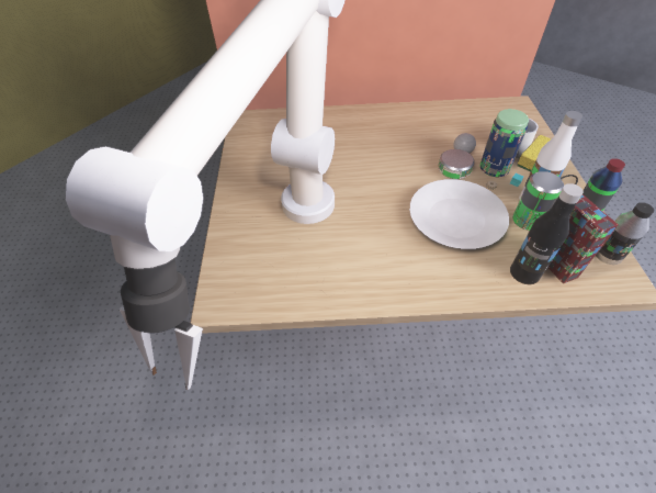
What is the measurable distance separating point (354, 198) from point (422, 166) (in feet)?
0.705

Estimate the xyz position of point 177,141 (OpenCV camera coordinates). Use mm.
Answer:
(-171, -119, 468)

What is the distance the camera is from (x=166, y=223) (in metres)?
0.442

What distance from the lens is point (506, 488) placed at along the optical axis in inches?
50.59

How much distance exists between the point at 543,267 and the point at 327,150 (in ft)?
1.578

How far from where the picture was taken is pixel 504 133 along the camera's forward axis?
950 mm

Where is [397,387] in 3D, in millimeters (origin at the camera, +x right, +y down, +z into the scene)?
(249, 503, 1492)

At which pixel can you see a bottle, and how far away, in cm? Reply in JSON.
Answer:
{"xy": [625, 234], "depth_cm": 80.5}

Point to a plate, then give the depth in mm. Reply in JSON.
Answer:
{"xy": [459, 214], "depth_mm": 964}

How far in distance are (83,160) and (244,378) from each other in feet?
4.038

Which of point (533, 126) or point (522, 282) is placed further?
point (533, 126)

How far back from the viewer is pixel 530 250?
30.74 inches

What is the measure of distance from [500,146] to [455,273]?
1.125ft

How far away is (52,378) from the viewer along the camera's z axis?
1.541 m

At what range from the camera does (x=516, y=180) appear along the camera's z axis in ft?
3.333

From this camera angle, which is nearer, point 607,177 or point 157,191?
point 157,191

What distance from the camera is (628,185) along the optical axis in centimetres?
212.8

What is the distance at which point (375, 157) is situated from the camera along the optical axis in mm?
1110

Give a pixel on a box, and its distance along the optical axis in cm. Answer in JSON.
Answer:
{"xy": [581, 239], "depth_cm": 76.1}

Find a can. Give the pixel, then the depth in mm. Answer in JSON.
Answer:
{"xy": [536, 198], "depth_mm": 861}

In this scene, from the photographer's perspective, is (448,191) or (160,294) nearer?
(160,294)
